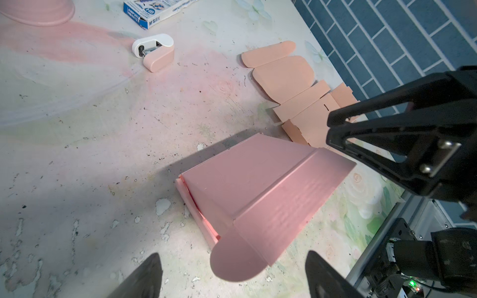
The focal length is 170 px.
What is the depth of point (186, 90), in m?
0.30
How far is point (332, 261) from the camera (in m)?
0.30
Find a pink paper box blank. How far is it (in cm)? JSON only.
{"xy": [256, 193], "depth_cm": 15.8}
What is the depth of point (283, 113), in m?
0.38
